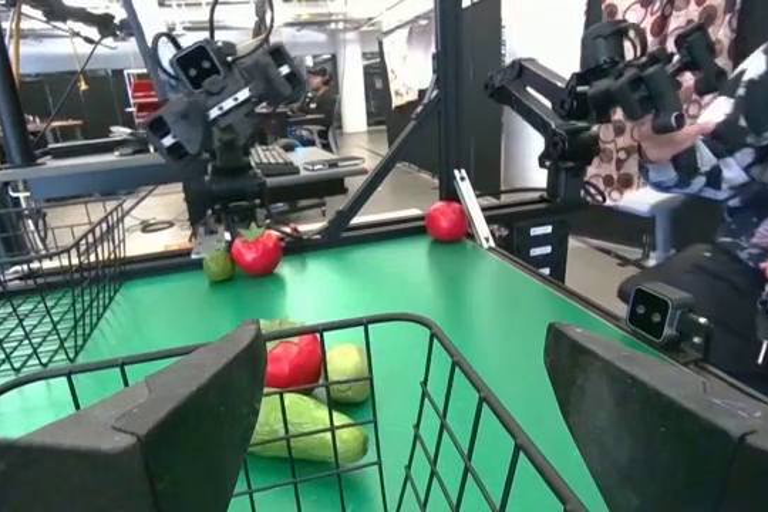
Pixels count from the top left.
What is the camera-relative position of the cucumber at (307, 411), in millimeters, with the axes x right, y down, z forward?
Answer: (-41, 106, 322)
